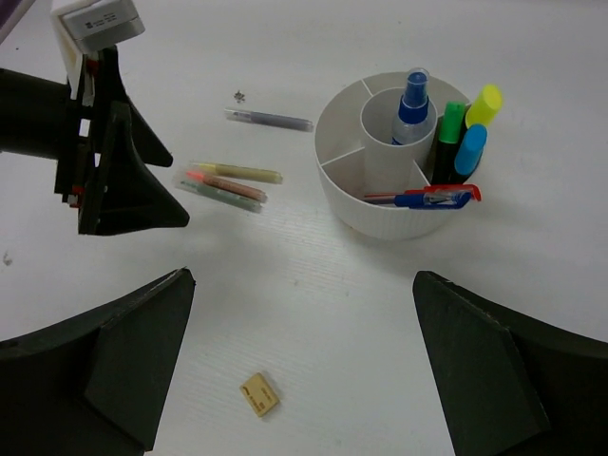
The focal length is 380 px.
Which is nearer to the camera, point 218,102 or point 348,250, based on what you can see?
point 348,250

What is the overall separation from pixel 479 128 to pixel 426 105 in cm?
4.3

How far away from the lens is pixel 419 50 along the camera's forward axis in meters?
0.485

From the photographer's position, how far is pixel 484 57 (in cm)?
46.3

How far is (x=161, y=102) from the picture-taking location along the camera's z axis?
524 millimetres

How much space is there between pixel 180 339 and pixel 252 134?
0.372 meters

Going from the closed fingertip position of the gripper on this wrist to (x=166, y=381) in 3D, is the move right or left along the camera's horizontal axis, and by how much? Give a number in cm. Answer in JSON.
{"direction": "left", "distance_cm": 4.5}

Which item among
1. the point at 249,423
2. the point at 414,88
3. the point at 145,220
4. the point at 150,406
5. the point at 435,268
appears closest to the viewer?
the point at 150,406

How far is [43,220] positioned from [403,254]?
0.445 metres

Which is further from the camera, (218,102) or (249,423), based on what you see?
(218,102)

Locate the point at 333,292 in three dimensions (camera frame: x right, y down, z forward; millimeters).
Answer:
(33, 66, 376)

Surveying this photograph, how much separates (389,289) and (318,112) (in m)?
0.238

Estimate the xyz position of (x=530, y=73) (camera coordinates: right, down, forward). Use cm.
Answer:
(27.5, -18.3, 44.3)

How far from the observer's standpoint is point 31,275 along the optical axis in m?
0.443

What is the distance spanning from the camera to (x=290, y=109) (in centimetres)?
48.0

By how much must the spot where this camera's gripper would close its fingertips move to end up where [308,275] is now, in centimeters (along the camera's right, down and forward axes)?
(0.8, 3.0, 23.8)

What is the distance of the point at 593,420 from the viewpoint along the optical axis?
2.28 inches

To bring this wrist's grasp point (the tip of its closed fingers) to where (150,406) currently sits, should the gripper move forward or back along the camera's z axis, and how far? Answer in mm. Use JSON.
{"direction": "back", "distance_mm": 38}

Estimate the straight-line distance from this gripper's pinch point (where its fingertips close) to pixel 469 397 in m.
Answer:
0.072

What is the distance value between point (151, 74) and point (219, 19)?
13.9cm

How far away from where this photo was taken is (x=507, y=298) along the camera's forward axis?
1.136 ft

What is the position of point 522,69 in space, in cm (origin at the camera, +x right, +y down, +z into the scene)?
(26.7, -18.9, 44.7)

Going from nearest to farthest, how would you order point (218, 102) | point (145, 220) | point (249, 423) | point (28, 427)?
point (28, 427)
point (145, 220)
point (249, 423)
point (218, 102)

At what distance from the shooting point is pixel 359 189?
375 millimetres

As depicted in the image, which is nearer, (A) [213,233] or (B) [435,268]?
(B) [435,268]

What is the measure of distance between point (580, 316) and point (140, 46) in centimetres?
67.1

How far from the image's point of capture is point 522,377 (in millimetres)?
74
